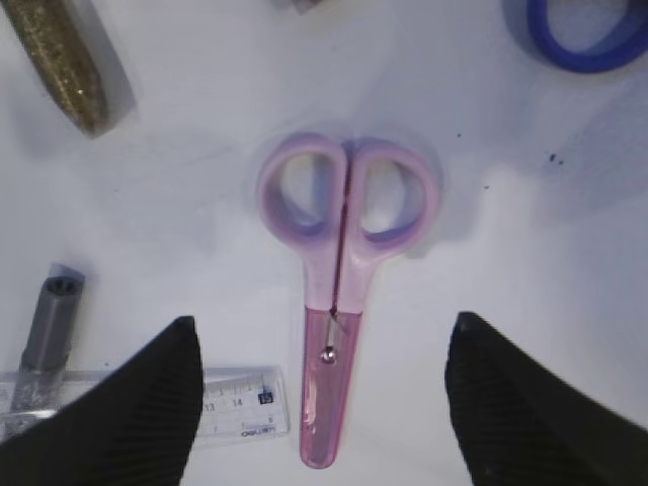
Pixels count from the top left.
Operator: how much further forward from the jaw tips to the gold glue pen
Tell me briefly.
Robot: Approx. 1.4 inches.
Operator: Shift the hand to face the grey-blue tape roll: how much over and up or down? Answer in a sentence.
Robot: The offset is 2.7 inches right and 2.5 inches up.
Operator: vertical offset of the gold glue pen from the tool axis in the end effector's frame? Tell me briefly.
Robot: 2.3 inches up relative to the gripper axis.
